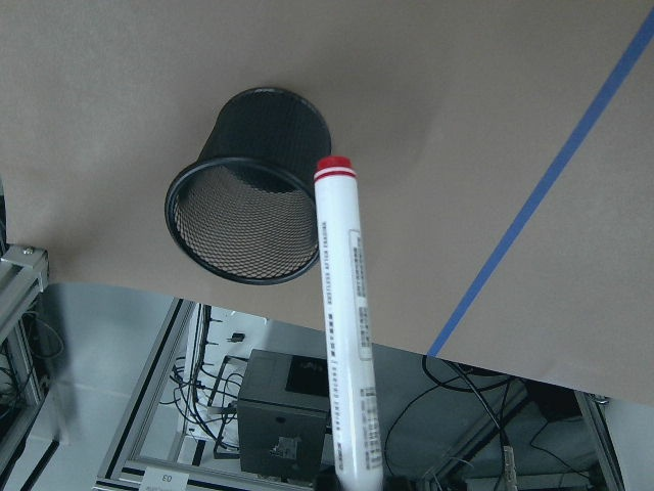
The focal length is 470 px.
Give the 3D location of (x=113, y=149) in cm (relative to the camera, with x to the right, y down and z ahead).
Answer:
(-16.0, -7.3, 35.6)

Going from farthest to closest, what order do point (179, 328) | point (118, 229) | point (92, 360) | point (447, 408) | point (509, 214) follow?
point (92, 360), point (447, 408), point (179, 328), point (118, 229), point (509, 214)

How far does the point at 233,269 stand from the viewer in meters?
0.298

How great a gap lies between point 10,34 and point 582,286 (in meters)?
0.472

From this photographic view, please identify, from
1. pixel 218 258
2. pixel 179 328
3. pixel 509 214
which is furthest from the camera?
pixel 179 328

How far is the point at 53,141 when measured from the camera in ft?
1.165

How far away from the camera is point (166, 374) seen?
1.070m

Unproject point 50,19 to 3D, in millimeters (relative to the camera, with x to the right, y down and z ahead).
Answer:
(-175, -144, 298)

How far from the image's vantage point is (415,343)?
0.474 m

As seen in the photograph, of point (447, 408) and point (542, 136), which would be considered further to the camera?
point (447, 408)

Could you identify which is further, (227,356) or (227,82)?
(227,356)

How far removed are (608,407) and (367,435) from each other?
4.098 feet

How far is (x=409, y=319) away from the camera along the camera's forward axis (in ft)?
1.486

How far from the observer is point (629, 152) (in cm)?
32.8

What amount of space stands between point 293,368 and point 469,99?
1.450 m

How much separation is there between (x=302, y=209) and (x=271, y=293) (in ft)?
0.436

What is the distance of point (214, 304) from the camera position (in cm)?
45.4

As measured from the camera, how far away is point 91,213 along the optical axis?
1.296 feet

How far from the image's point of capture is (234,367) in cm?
176.1

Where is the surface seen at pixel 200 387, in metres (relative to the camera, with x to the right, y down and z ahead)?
(-0.479, 0.529, 1.799)

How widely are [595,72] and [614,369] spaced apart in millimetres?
319

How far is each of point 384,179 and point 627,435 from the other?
3.436ft
